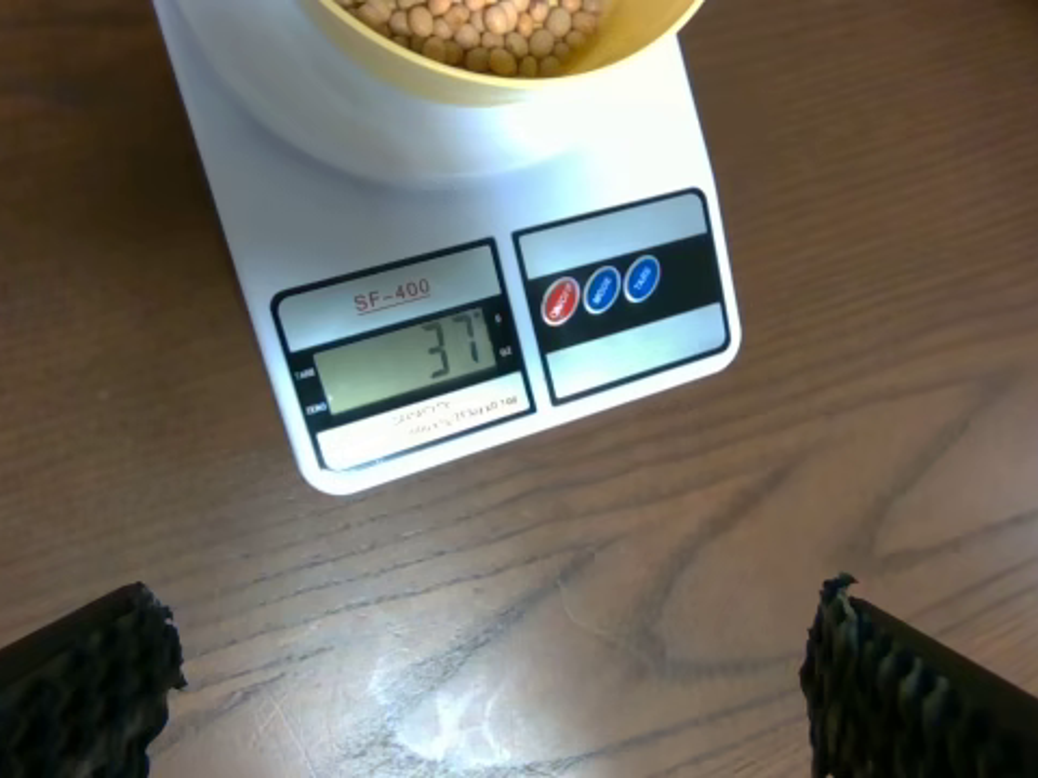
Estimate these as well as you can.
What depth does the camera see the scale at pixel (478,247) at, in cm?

approximately 20.9 cm

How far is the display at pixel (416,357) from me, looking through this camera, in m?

approximately 0.208 m

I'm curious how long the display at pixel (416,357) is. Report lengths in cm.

approximately 5.0 cm

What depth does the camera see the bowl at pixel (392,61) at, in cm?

approximately 14.7 cm

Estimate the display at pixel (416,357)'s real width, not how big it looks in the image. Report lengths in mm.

approximately 18 mm

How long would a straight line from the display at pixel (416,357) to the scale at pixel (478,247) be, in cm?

approximately 3.8 cm

